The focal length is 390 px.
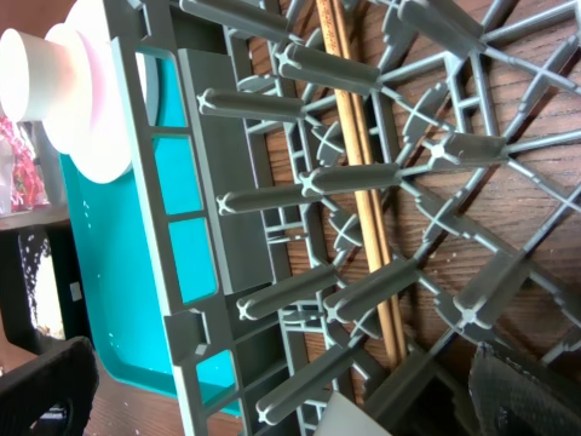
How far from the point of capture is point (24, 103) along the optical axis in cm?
32.2

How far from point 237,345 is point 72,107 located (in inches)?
10.12

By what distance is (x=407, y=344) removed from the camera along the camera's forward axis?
8.72 inches

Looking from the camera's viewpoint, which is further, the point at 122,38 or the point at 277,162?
the point at 277,162

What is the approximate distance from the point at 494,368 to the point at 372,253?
12.6cm

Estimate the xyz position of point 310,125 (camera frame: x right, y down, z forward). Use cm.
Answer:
(1.3, -5.8, 24.7)

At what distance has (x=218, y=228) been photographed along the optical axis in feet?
0.81

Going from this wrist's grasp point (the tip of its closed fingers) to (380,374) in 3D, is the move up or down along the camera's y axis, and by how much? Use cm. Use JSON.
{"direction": "down", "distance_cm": 6.1}

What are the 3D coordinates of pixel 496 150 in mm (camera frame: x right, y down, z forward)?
(87, -28, 167)

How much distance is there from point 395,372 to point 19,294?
69.4 centimetres

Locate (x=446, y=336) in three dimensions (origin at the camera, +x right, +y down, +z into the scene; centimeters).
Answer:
(8.3, 6.3, 21.1)

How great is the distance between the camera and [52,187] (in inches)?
20.33

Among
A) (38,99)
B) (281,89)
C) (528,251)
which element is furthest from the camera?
(38,99)

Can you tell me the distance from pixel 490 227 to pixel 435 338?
72mm

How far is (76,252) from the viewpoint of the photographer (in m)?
0.49

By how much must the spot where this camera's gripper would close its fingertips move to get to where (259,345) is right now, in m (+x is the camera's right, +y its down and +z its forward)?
(-0.019, 0.053, 0.172)

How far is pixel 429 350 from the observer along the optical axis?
21.8cm

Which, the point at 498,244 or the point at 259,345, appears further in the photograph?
the point at 259,345

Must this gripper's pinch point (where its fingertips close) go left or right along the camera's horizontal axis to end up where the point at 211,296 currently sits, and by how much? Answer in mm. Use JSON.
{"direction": "left", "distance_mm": 47}

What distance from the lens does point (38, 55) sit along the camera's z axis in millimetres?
315

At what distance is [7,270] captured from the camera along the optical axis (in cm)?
65.0

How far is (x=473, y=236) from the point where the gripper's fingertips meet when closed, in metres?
0.13

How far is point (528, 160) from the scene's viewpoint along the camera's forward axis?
17.9 cm

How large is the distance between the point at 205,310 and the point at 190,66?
153 mm

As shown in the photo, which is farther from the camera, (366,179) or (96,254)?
(96,254)

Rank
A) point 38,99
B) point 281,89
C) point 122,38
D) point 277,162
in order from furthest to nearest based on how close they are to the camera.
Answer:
point 38,99, point 277,162, point 281,89, point 122,38

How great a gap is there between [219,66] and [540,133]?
0.636ft
